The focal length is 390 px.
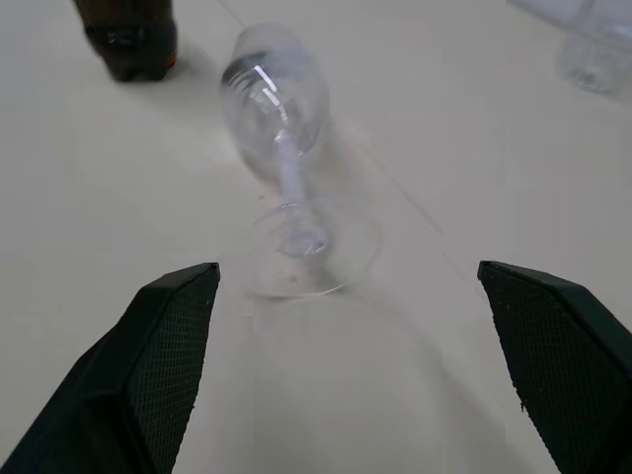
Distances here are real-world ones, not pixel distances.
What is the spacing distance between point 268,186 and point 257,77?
0.067 meters

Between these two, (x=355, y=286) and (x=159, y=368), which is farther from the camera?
(x=355, y=286)

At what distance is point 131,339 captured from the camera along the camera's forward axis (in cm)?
6.3

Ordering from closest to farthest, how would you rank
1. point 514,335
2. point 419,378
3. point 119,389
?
point 119,389, point 514,335, point 419,378

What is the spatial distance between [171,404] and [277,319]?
0.420ft

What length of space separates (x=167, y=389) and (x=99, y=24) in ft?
0.926

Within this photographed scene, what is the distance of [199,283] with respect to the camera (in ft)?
0.290

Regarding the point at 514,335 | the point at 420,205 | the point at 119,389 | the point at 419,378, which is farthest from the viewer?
the point at 420,205

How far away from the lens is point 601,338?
0.204 feet

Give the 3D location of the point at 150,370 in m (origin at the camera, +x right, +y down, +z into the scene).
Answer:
(-0.024, 0.021, 0.063)

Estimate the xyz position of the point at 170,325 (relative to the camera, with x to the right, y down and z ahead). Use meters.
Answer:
(-0.024, 0.015, 0.071)

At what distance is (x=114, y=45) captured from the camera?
272 millimetres

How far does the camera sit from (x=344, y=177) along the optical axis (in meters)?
0.272

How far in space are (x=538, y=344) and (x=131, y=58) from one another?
0.306 meters

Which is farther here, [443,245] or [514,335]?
[443,245]

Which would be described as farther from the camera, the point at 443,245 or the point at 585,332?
the point at 443,245

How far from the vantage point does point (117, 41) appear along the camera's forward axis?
271 millimetres

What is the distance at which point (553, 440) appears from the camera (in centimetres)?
7.2

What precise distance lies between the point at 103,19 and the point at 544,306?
0.304 metres

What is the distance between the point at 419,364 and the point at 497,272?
101 millimetres

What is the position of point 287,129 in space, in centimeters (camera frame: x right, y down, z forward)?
(-0.9, -6.5, 23.1)

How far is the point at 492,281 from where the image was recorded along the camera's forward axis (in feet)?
0.313

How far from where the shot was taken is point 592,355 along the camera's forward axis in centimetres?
6.3
